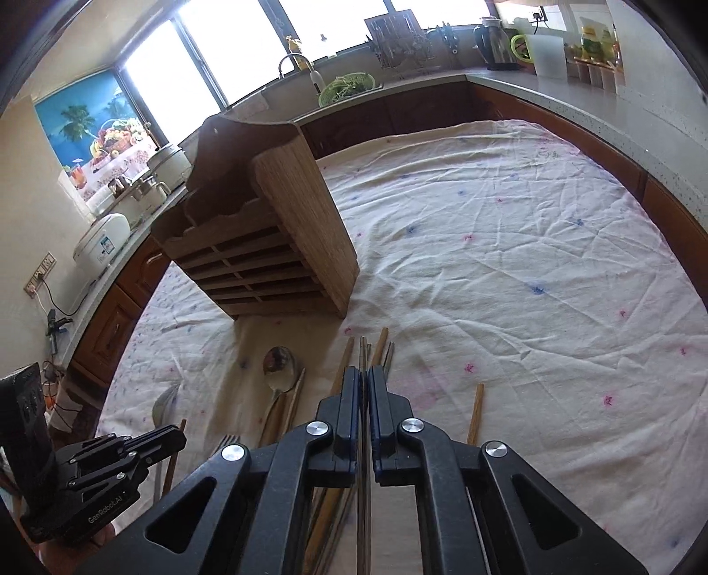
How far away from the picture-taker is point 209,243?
0.181 m

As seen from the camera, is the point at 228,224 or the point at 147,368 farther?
the point at 147,368

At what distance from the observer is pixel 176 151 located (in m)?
1.272

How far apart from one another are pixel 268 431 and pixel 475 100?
1201 mm

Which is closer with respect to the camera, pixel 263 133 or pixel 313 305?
pixel 263 133

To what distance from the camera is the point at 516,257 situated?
0.193 m

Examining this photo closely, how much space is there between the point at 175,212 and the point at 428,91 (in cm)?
107.3

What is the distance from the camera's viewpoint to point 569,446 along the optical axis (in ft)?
0.329

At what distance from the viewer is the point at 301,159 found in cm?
16.6

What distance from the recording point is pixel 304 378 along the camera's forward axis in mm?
197

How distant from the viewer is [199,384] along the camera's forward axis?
233 millimetres

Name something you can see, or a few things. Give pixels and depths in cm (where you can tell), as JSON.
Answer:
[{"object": "white flowered cloth", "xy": [509, 266], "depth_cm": 19.1}, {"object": "green basket", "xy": [345, 86], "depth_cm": 103.3}, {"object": "thin dark metal chopstick", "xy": [364, 509]}]

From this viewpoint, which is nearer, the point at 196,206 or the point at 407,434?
the point at 407,434

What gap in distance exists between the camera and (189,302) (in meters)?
0.348

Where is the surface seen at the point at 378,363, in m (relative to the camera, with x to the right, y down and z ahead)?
(0.013, 0.041, 0.183)

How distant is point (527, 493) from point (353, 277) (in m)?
0.211

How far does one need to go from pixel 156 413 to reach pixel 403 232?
325 mm

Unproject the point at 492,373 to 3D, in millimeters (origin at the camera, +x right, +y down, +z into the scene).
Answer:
(81, 43, 148)
